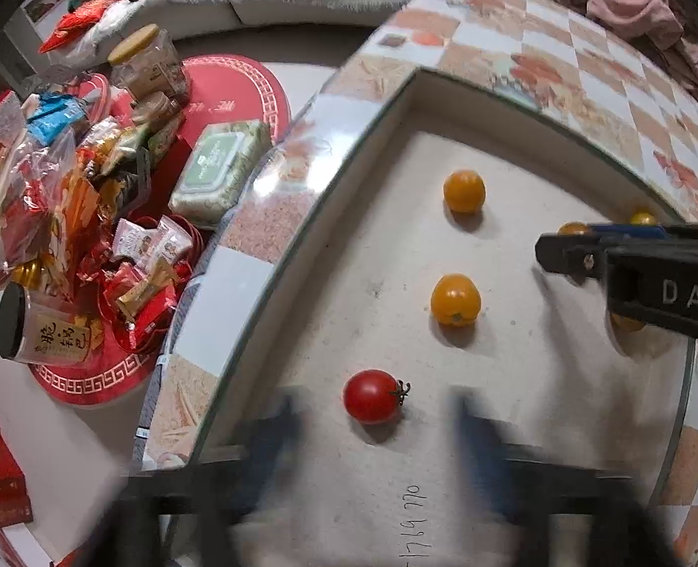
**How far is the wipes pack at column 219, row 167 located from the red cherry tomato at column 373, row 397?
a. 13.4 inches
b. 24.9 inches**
a. 13.4 inches

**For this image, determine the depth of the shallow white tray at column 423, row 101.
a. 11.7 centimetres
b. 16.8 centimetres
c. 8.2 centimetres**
b. 16.8 centimetres

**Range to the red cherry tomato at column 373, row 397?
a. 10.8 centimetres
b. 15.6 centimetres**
a. 10.8 centimetres

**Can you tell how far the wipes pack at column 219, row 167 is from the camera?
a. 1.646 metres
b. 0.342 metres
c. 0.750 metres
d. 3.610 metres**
b. 0.342 metres

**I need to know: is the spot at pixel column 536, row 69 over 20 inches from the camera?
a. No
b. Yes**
a. No

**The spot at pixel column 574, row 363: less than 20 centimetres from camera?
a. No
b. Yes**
b. Yes

